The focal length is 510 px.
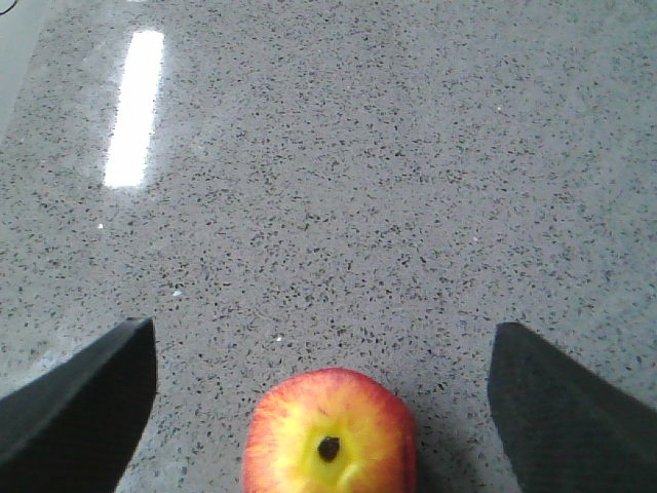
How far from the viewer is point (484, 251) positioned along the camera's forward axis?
0.280 m

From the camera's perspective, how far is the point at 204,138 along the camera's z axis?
1.085 ft

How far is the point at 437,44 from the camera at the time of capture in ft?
1.188

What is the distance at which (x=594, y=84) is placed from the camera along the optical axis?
33.5 centimetres

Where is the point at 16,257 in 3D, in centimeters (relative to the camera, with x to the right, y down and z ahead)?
(-17.7, 1.5, 29.3)

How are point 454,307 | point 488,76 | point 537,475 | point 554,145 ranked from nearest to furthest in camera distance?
1. point 537,475
2. point 454,307
3. point 554,145
4. point 488,76

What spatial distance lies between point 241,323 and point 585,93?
26.2 centimetres

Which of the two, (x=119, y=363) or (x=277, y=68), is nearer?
(x=119, y=363)

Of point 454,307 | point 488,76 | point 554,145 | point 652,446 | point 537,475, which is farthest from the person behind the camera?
point 488,76

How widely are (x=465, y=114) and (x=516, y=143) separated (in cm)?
3.8

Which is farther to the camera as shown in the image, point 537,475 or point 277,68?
point 277,68

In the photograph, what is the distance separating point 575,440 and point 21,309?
282mm

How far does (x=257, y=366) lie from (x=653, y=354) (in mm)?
194

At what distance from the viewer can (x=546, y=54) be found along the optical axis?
351mm

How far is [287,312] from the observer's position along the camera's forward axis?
0.876 feet

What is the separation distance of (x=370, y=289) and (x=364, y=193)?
0.203ft

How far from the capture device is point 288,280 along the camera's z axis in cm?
27.7

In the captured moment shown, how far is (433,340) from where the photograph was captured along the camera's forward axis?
0.256 metres

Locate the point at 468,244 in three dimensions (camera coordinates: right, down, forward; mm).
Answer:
(79, 8, 282)

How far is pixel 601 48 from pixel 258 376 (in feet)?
1.032

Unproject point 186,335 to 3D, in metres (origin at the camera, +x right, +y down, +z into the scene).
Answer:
(-0.073, 0.054, 0.264)

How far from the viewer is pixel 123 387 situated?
0.322 feet

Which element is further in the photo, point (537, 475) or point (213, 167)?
point (213, 167)
